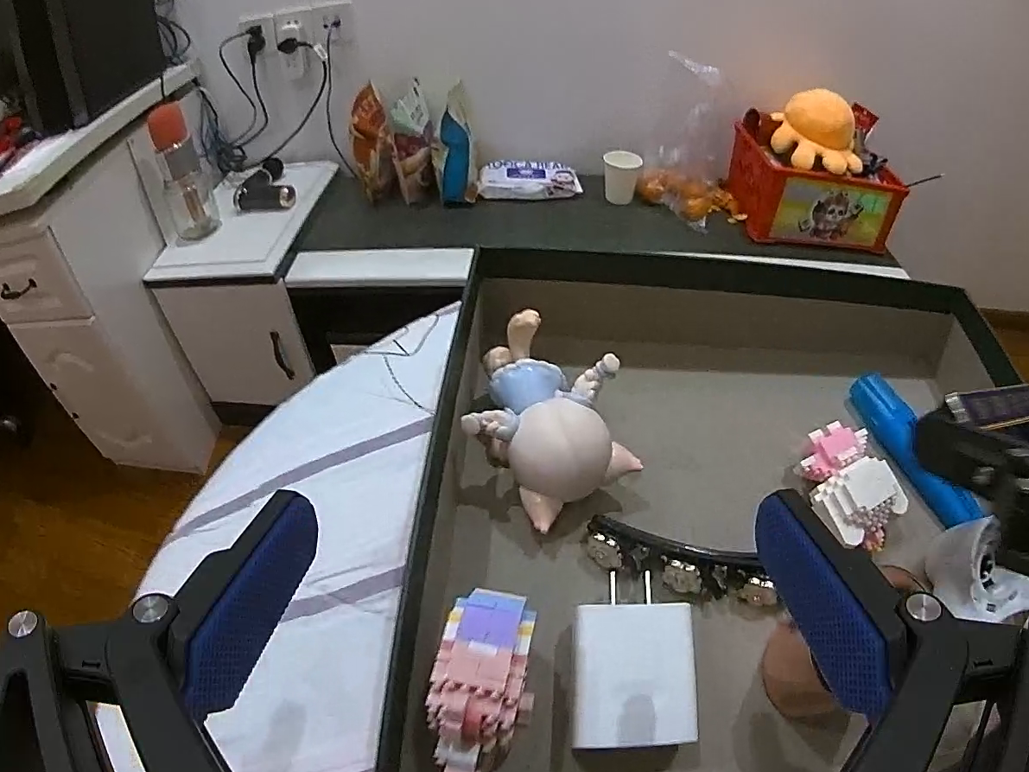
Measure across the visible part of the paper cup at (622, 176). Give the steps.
Real size ~ 11.0 cm
Edge pixels: (622, 149), (622, 205)
Size in the image = 205 - 149 = 56 px
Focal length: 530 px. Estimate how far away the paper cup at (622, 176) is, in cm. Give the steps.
Distance = focal length * real size / size in the image = 530 * 11.0 / 56 = 104.1 cm
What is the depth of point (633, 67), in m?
0.926
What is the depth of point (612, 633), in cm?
15.2
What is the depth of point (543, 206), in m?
0.989
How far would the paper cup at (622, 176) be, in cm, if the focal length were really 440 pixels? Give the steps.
Distance = focal length * real size / size in the image = 440 * 11.0 / 56 = 86.4 cm
